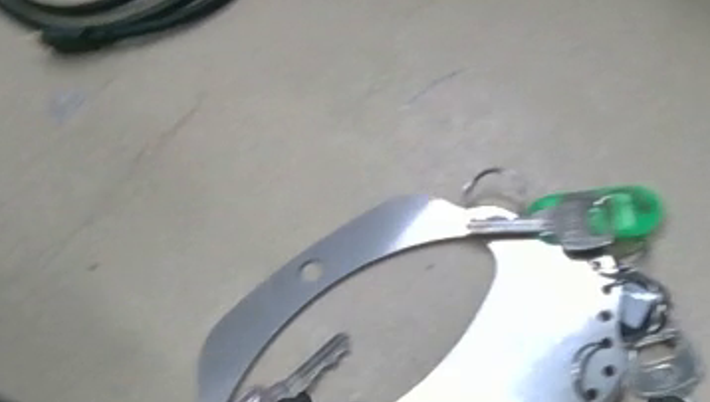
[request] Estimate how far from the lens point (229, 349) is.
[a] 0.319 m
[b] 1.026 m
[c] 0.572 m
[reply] [a] 0.319 m
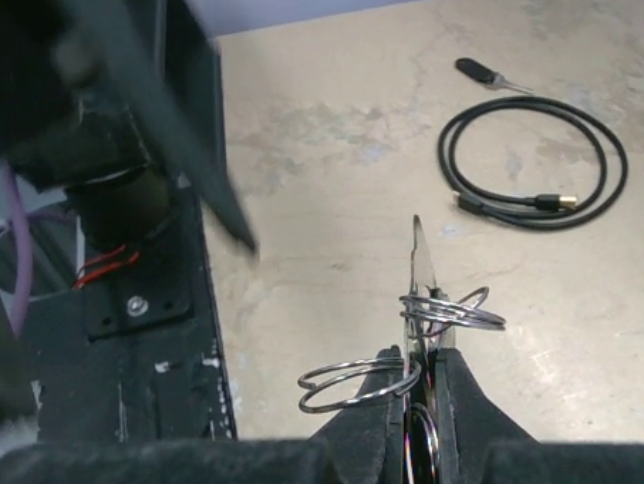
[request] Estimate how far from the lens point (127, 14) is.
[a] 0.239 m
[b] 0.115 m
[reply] [b] 0.115 m
